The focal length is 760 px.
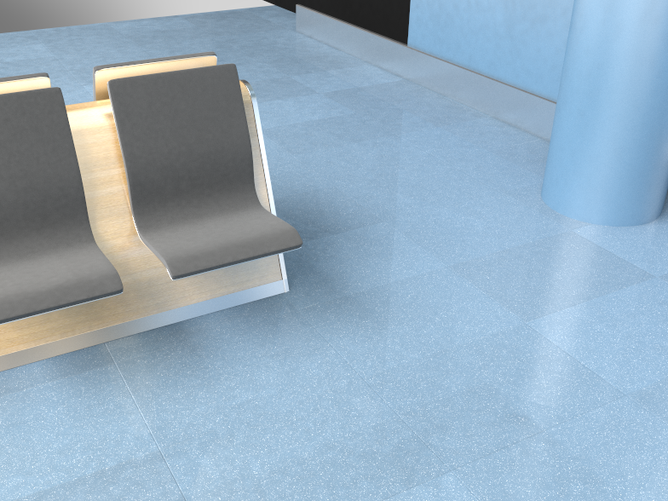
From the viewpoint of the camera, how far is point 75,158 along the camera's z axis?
2.59 m

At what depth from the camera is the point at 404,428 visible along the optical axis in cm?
241

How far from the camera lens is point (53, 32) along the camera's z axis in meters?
7.07

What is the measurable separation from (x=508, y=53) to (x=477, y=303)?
2402 mm

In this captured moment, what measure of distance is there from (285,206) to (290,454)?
1755 millimetres

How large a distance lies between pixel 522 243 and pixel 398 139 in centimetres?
142

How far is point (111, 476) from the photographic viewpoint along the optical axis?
7.20ft

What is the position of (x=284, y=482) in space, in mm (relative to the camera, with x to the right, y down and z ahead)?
(-146, 678, 2196)

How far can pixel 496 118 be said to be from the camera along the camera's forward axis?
5076mm

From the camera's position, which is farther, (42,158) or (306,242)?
(306,242)

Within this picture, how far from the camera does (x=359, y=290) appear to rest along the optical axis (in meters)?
3.14

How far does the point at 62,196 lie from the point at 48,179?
7 cm

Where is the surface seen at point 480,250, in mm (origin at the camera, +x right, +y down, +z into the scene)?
(667, -2, 3469)

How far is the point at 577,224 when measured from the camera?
146 inches

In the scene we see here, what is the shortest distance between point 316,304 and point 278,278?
0.20 metres

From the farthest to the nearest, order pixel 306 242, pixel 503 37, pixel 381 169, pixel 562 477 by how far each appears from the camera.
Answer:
pixel 503 37 → pixel 381 169 → pixel 306 242 → pixel 562 477

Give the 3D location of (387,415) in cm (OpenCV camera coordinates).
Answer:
(17, 54, 247)

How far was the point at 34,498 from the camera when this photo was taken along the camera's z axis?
211 cm

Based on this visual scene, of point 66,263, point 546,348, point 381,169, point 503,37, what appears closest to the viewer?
point 66,263

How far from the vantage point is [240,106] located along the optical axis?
287cm

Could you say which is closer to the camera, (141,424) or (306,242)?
(141,424)

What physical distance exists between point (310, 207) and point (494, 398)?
160 cm

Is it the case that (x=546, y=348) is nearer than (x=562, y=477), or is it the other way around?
(x=562, y=477)
